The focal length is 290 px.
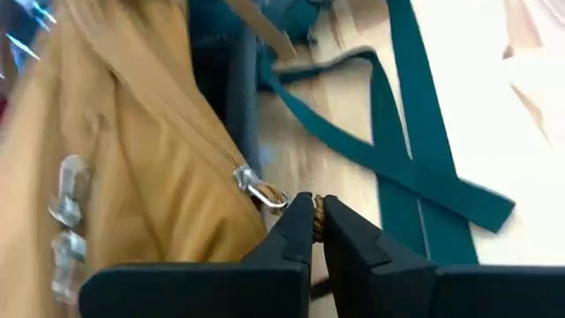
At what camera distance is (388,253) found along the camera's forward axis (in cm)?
6.3

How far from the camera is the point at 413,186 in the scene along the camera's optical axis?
0.666ft

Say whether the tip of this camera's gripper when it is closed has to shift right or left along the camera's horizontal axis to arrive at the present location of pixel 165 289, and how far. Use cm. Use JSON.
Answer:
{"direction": "left", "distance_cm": 2.5}

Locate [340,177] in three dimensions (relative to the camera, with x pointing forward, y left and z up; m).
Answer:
(0.234, -0.045, -0.013)

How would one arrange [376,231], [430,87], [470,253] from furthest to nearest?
[430,87]
[470,253]
[376,231]

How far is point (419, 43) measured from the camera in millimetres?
261

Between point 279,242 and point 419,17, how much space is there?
11.66 inches

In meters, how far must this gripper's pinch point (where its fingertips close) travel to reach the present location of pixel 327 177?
0.132

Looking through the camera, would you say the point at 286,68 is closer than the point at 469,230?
No

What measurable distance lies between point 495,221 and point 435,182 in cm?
4.1

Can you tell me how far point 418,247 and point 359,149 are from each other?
87 millimetres

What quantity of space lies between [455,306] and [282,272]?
0.022 m

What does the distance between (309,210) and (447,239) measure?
0.137 meters

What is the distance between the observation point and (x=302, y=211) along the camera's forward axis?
8.8cm

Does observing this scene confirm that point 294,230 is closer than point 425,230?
Yes

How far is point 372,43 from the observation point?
0.918 ft

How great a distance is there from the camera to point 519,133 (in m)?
0.193

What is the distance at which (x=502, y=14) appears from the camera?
0.244 m

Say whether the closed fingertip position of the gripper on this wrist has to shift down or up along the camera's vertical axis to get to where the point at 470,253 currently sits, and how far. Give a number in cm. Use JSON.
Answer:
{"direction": "down", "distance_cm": 3.6}

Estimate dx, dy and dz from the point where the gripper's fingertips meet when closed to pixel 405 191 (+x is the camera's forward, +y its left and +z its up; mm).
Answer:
(97, -77, -2)

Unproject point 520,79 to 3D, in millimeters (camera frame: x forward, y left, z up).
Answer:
(211, -176, 62)

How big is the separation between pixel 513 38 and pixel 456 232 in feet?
0.561

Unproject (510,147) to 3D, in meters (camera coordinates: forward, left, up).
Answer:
(0.191, -0.152, 0.009)

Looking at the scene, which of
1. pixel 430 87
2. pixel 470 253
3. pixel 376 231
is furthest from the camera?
pixel 430 87

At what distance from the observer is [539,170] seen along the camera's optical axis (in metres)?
0.178

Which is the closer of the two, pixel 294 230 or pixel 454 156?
pixel 294 230

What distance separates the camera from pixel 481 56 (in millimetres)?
233
